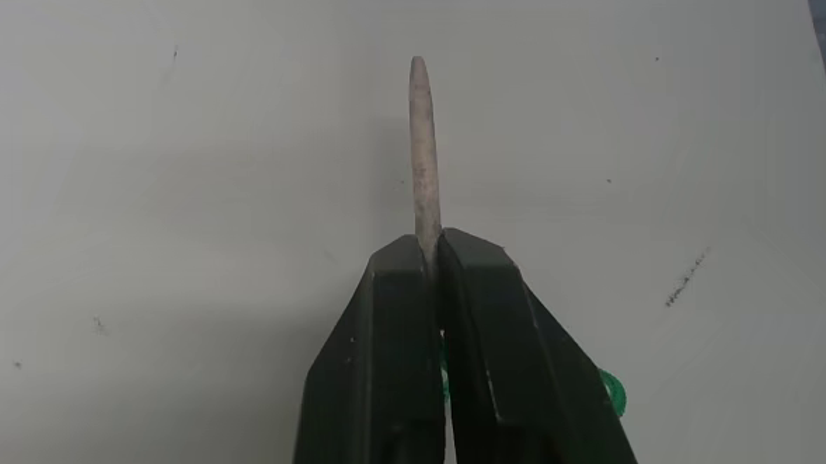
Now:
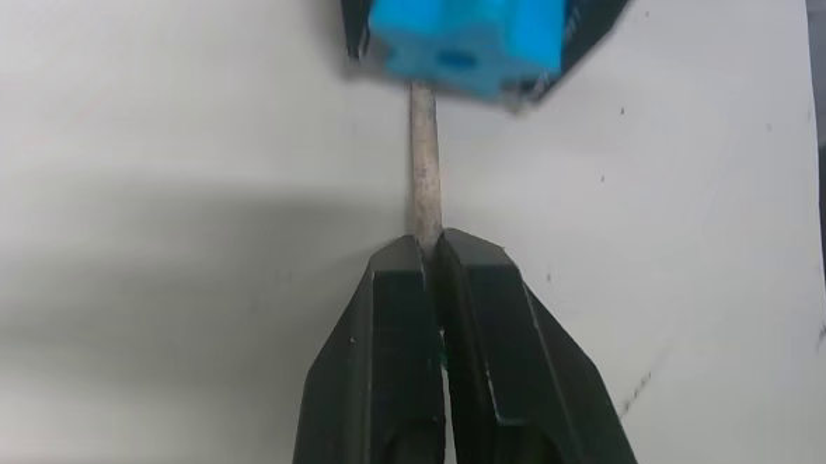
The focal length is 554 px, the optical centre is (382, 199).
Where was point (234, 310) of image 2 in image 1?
[362, 207]
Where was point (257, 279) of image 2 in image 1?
[378, 184]
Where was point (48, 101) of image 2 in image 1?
[218, 63]
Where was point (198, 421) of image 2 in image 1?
[336, 288]
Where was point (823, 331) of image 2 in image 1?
out of view
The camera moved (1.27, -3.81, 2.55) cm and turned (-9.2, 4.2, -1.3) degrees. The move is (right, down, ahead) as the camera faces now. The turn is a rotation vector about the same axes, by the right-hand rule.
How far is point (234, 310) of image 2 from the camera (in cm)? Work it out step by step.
Match in image 1: (362, 207)
Lens distortion: small
With the camera's turn undone = (362, 207) rotated by (9.2, -4.2, 1.3) degrees = (321, 116)
Disparity in y = 116 - 310 = -194 px
Pixels from centre = 116 - 199 = -83 px
Depth = (focal length * move down - pixels from centre * move ahead) / disparity = (554 * (-3.81) - (-83) * 2.55) / (-194) = (-2110.74 - (-211.65)) / (-194) = -1899.09 / (-194) = 9.8 cm
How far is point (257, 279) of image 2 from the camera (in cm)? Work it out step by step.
Match in image 1: (378, 184)
Lens distortion: small
With the camera's turn undone = (378, 184) rotated by (9.2, -4.2, 1.3) degrees = (338, 93)
Disparity in y = 93 - 279 = -186 px
Pixels from centre = 93 - 199 = -106 px
Depth = (focal length * move down - pixels from centre * move ahead) / disparity = (554 * (-3.81) - (-106) * 2.55) / (-186) = (-2110.74 - (-270.3)) / (-186) = -1840.44 / (-186) = 9.9 cm
